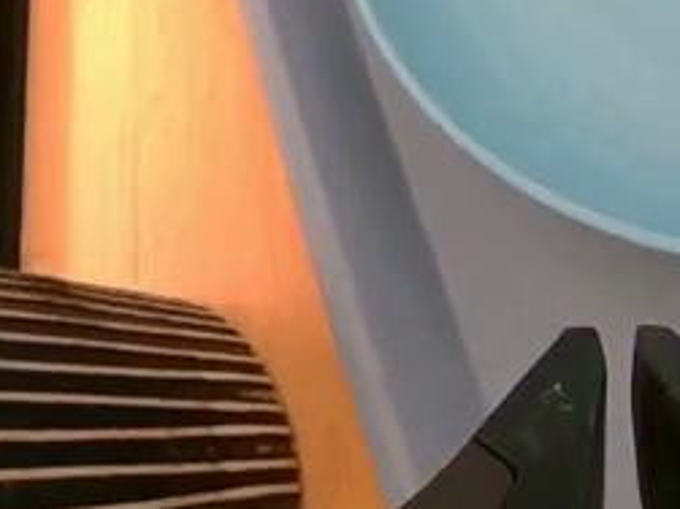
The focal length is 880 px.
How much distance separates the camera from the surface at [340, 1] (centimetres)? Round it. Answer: It's roughly 26 cm from the lens.
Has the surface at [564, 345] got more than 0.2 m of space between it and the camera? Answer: no
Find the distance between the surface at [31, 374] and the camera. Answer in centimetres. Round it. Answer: About 20 cm from the camera.
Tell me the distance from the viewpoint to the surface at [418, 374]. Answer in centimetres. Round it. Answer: Somewhere near 22 cm.
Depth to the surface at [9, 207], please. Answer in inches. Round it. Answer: That's 14 in.
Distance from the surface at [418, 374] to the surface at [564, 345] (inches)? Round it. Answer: About 5 in, straight-line.
